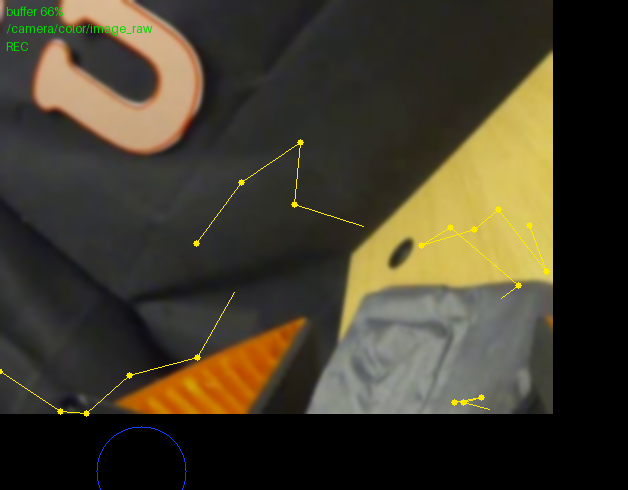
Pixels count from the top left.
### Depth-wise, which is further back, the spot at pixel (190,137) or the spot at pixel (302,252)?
the spot at pixel (302,252)

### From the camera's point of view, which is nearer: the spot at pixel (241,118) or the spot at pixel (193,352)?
the spot at pixel (241,118)

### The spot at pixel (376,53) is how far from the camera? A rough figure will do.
571 mm

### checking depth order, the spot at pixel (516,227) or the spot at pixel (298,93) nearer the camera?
the spot at pixel (516,227)

